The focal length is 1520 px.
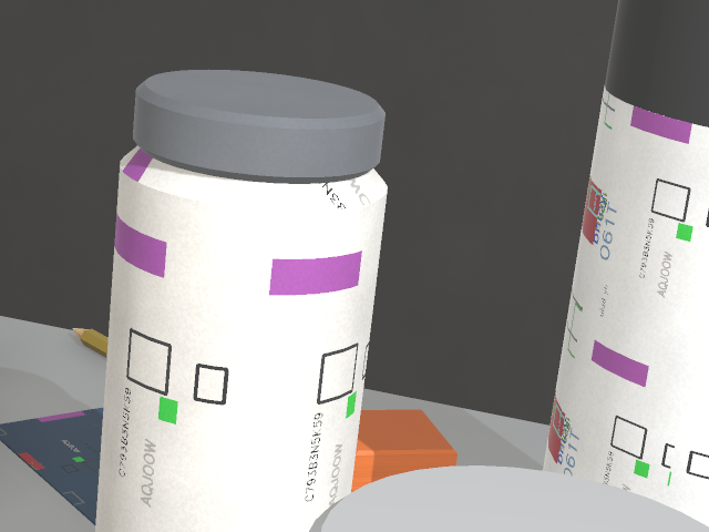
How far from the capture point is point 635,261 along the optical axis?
0.351 metres

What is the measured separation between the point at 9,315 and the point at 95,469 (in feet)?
1.698

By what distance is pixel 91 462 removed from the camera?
1.621 ft

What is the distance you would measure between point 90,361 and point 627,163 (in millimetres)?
290

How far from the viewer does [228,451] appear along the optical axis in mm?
352

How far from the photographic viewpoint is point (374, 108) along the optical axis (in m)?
0.357

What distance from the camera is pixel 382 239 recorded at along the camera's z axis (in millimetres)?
909

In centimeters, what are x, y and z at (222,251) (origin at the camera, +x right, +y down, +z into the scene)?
(-3.0, -0.3, 33.8)

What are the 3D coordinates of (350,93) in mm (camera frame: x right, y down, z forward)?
(-1, -42, 371)

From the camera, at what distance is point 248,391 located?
0.348 meters

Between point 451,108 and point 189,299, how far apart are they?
0.552m

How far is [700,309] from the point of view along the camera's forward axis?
0.341m

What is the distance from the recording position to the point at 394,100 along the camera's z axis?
0.886 meters

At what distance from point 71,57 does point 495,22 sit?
263mm

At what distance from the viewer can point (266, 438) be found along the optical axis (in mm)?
353

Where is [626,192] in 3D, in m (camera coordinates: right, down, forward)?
(0.063, -0.017, 0.352)

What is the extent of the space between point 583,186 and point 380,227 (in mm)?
525
